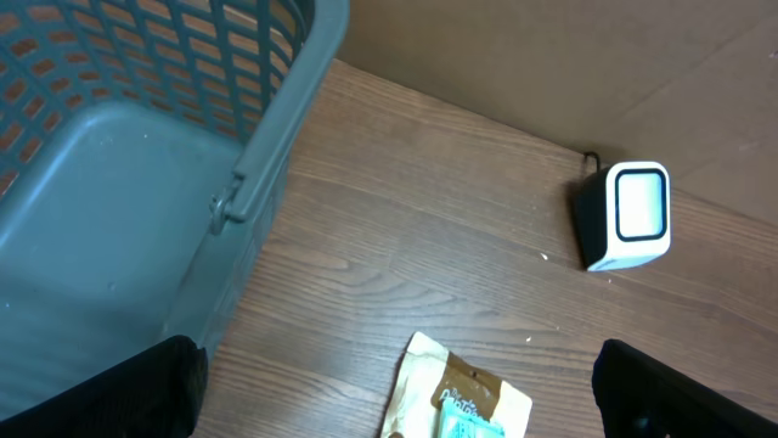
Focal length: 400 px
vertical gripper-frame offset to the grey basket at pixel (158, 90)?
up by 1.7 cm
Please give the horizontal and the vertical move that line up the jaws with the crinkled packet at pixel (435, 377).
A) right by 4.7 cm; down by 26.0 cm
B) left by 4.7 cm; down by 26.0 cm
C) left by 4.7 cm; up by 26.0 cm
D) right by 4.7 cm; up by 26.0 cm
A
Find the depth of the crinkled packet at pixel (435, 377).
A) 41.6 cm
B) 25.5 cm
A
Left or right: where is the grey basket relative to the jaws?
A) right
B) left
B
